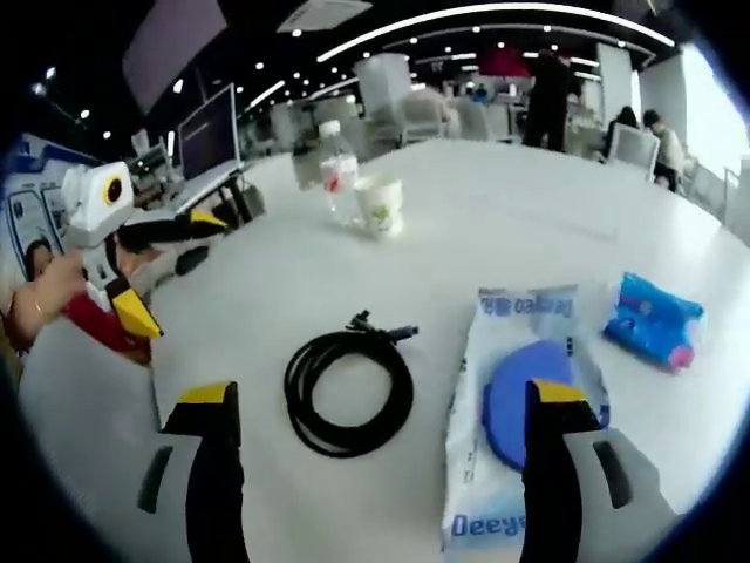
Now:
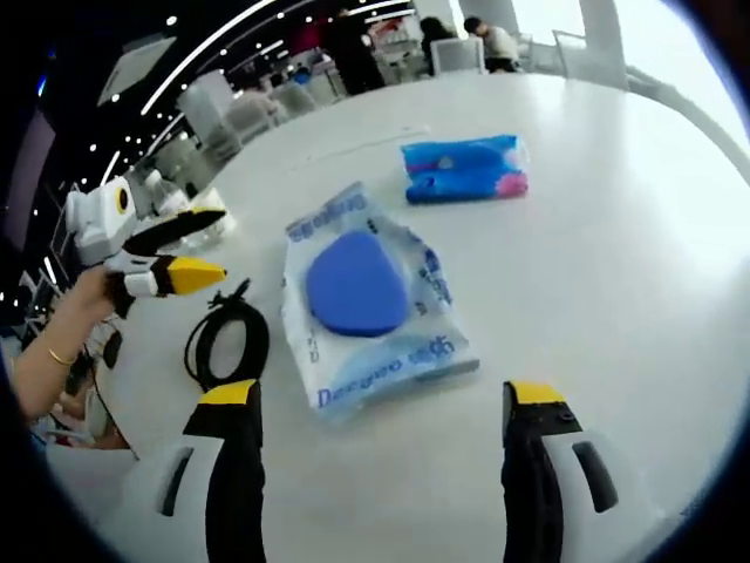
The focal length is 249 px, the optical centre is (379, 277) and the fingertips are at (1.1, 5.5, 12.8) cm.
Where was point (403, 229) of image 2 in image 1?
[597, 370]
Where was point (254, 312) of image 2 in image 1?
[403, 368]
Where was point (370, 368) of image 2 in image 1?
[517, 513]
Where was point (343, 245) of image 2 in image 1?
[540, 354]
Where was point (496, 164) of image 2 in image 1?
[677, 329]
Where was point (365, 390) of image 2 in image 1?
[509, 539]
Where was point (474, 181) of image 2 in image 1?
[657, 339]
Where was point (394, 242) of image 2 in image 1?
[581, 376]
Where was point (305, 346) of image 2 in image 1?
[463, 460]
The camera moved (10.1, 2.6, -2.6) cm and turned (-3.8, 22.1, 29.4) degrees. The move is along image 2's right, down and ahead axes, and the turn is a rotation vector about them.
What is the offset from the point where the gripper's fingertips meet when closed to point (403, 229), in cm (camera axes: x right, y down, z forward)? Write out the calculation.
Match in image 1: (597, 370)
Lens distortion: too large to triangulate
Estimated depth ~ 21.6 cm
Right of the camera = (x - centre x) * depth / focal length = (403 - 379) * 21.6 / 249 = 2.1 cm
Down from the camera = (y - centre y) * depth / focal length = (229 - 277) * 21.6 / 249 = -4.2 cm
Offset = (right, down, depth) - fingertips = (2.1, -4.2, 21.6) - (1.1, 5.5, 12.8) = (1.0, -9.7, 8.8) cm
Between the fingers? no
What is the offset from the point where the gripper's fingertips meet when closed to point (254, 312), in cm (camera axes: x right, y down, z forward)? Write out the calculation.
Match in image 1: (403, 368)
Lens distortion: too large to triangulate
Estimated depth ~ 21.4 cm
Right of the camera ~ -11.9 cm
Down from the camera ~ 3.4 cm
Offset = (right, down, depth) - fingertips = (-11.9, 3.4, 21.4) - (1.1, 5.5, 12.8) = (-13.0, -2.1, 8.6) cm
Between the fingers? no
